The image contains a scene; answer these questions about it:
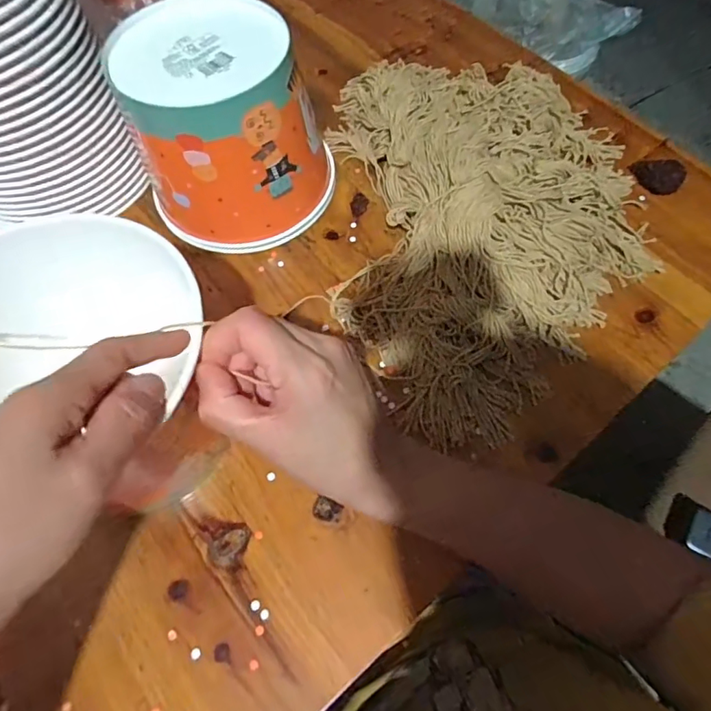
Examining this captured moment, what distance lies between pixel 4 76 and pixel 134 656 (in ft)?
1.327

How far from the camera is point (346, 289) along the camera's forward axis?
420mm

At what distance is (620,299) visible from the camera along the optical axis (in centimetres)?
40.2

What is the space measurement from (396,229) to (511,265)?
0.117 metres

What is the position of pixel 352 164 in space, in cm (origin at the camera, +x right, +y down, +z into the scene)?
(-0.3, -18.7, 47.5)

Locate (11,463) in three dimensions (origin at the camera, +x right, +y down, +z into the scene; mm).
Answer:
(-118, 36, 190)

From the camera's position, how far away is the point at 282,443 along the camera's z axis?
10.18 inches

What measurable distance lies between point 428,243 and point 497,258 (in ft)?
0.189

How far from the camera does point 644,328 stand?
39.0 centimetres

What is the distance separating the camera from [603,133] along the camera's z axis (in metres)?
0.474

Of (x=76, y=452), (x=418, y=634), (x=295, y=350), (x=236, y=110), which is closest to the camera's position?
(x=76, y=452)

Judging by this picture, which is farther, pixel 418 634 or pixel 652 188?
pixel 652 188

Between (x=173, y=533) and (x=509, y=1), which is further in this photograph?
(x=509, y=1)

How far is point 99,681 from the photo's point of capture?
1.101ft

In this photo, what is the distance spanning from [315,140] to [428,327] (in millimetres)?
186

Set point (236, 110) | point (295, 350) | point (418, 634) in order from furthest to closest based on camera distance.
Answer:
point (418, 634), point (236, 110), point (295, 350)

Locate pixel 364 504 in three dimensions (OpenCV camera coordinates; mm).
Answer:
(6, 76, 275)

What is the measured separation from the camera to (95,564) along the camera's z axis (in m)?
0.357

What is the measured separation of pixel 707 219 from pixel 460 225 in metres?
0.236

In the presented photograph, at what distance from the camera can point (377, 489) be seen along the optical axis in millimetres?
274

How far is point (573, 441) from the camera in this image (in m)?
0.367

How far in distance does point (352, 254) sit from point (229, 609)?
0.897 feet

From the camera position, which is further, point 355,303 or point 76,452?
point 355,303
